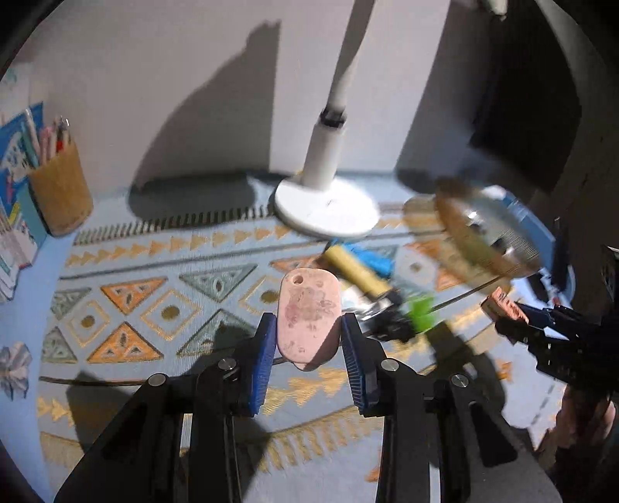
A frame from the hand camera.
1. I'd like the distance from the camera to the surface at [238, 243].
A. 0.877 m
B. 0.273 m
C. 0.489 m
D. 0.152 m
B
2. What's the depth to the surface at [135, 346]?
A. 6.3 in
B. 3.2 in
A
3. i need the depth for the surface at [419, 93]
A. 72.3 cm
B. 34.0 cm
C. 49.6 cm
B
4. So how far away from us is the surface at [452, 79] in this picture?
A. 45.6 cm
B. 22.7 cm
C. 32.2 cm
C
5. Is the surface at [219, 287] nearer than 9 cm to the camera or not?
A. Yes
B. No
B
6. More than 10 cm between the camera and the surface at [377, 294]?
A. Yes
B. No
A
